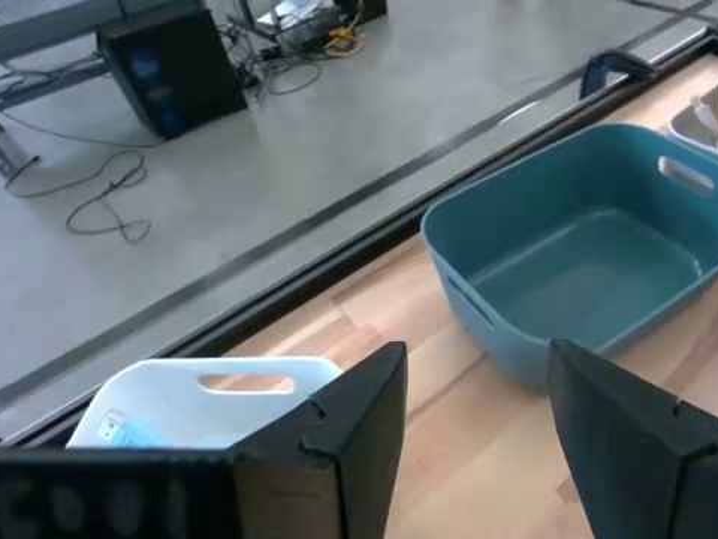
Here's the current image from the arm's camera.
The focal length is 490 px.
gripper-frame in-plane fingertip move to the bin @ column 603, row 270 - 13 centimetres right, 7 centimetres down.
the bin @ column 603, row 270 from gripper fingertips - 30 centimetres.
